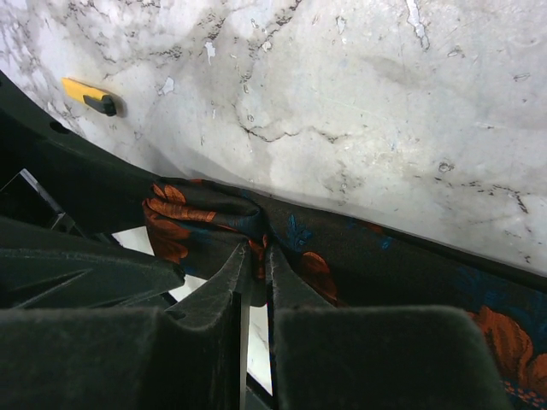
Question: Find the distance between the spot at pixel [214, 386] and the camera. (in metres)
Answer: 0.064m

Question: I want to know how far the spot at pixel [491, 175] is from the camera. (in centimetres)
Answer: 8.8cm

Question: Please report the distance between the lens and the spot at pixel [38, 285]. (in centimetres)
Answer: 13.5cm

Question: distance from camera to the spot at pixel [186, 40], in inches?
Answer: 6.2in

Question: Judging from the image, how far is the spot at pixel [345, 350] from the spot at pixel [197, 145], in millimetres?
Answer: 159mm

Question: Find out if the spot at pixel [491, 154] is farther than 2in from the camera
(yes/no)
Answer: yes

